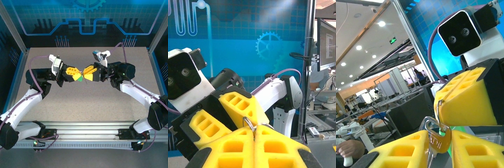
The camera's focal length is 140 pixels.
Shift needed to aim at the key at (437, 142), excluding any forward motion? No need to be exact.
1 mm left and 10 mm down
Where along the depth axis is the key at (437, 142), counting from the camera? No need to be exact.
100 mm
